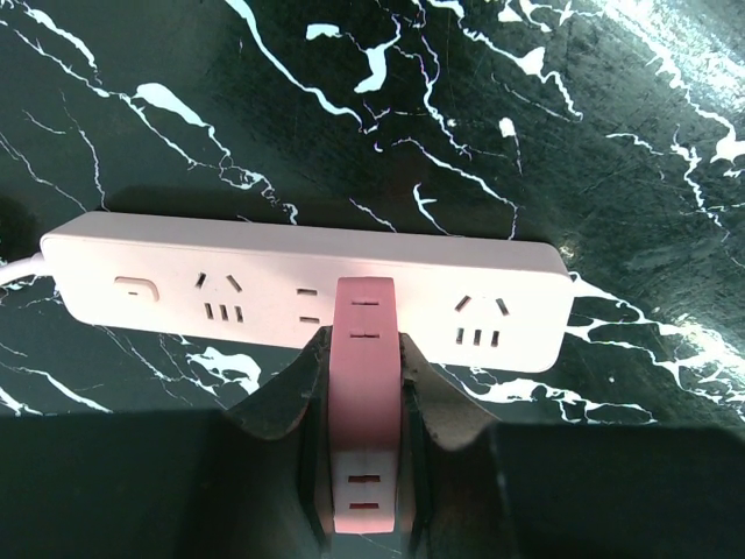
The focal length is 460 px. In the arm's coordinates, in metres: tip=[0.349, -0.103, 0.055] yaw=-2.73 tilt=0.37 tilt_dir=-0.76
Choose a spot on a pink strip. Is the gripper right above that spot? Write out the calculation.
Pink strip: at (366, 354)
Spot straight below the gripper: (368, 342)
Error right in the picture ≈ 0.005 m
Error up in the picture ≈ 0.025 m, ignoring height (the point only appears below the landing spot because of the viewpoint)
Picture right, in the arm's axes = (cos(yaw), sin(yaw)) = (cos(-2.73), sin(-2.73)) = (-0.916, -0.400)
Picture up, in the arm's axes = (-sin(yaw), cos(yaw)) = (0.400, -0.916)
Move = error right · picture right + error up · picture up = 0.005 · (-0.916, -0.400) + 0.025 · (0.400, -0.916) = (0.005, -0.025) m
New position = tip + move = (0.349, -0.103) + (0.005, -0.025) = (0.354, -0.128) m
Distance to move = √(0.005² + (-0.025)²) = 0.025 m
Lined up (within 0.02 m)? 0.025 ≥ 0.02, so no
